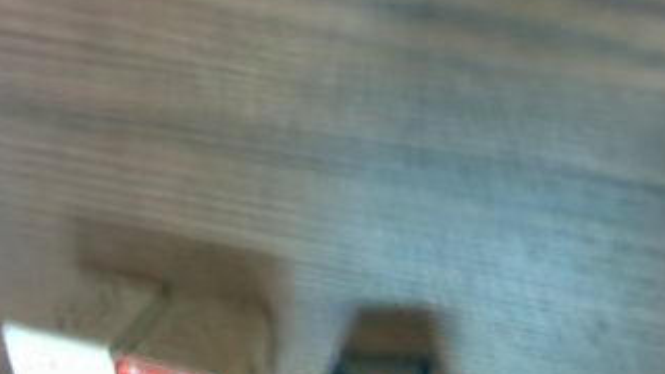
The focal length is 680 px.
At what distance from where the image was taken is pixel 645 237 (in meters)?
0.15

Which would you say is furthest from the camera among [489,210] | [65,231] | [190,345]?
[65,231]

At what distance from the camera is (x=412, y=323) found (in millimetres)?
181

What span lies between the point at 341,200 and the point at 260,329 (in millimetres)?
48

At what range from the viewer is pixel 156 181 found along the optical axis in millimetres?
184

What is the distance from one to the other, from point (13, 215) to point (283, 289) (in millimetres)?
81

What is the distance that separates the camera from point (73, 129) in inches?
7.24

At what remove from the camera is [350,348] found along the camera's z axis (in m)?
0.19

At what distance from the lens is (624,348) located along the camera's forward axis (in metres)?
0.17

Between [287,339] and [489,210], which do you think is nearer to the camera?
[489,210]

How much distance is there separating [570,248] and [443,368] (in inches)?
2.11

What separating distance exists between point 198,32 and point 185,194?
0.04 m

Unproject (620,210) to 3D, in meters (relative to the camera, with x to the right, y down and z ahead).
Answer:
(0.066, 0.005, 0.148)

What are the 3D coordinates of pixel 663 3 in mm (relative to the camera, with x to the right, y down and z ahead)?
(65, -36, 125)

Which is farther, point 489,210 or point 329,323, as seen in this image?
point 329,323

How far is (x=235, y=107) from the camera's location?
0.17 meters

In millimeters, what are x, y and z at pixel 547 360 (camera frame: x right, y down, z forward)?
(58, 47, 174)

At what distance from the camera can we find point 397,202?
6.49 inches

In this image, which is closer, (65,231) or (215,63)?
(215,63)

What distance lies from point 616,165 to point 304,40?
0.07 m

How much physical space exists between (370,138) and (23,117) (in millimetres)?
93

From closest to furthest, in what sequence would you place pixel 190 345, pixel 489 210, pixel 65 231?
pixel 489 210 → pixel 190 345 → pixel 65 231

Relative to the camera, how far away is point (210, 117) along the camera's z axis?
0.556ft
